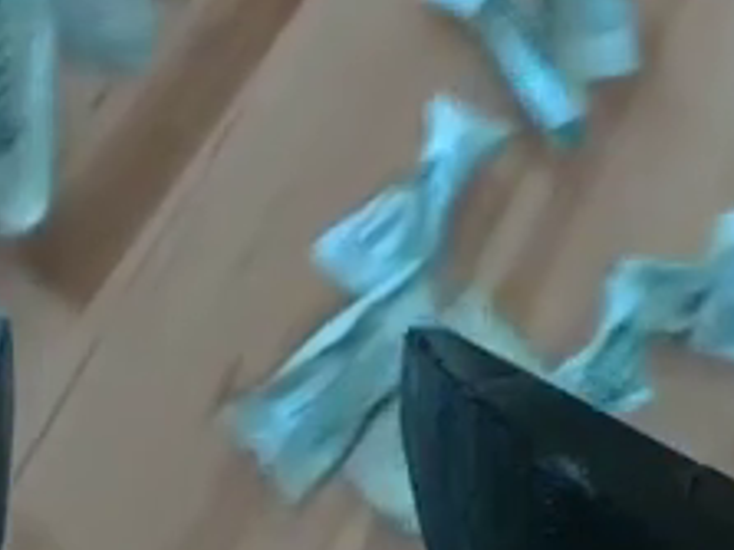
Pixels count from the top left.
Q1. Which one is farther, camera-wise: pixel (x=97, y=116) or pixel (x=452, y=386)? Use a full sentence.
A1. Of pixel (x=97, y=116) and pixel (x=452, y=386), the camera is farther from pixel (x=97, y=116).

Q2. distance from camera to pixel (x=334, y=123)? Roughly is fine. Tell me briefly.
A2. Pixel (x=334, y=123) appears at a camera distance of 0.26 m.

Q3. Camera-to-pixel (x=268, y=340) range? Roughly is fine. Tell me briefly.
A3. The camera is separated from pixel (x=268, y=340) by 0.25 m.

Q4. Check the photo: how much farther is pixel (x=353, y=278) than pixel (x=77, y=54)? Roughly is fine. Use a full sentence.
A4. Taking pixel (x=77, y=54) as the reference, pixel (x=353, y=278) is farther away by 0.04 m.

Q5. Estimate depth: pixel (x=1, y=189). Roughly is fine. Use a full sentence.
A5. The distance between the camera and pixel (x=1, y=189) comes out to 0.20 m.

